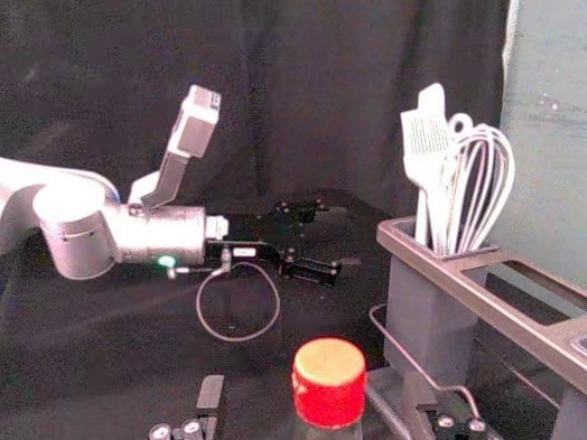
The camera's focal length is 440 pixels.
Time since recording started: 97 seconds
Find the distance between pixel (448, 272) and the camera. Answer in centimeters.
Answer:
About 27.0cm
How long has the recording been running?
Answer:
97 seconds
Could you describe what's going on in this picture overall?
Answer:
A silver and white robot arm with a black gripper reaches in from the left in front of dark cloth. On the right, a grey holder contains white kitchen utensils, including a whisk and a slotted turner. Near the bottom, a red-topped item sits close to the fingers of the gripper nearest the camera.
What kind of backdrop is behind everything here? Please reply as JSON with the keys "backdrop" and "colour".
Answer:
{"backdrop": "hanging cloth or curtain", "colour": "black"}
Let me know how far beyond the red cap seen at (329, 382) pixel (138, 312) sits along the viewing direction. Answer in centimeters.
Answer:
About 34.1cm
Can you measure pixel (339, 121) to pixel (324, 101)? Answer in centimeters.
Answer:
About 5.4cm
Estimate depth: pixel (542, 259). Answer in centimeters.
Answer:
About 86.3cm
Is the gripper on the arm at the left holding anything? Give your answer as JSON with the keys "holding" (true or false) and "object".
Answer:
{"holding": false, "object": null}
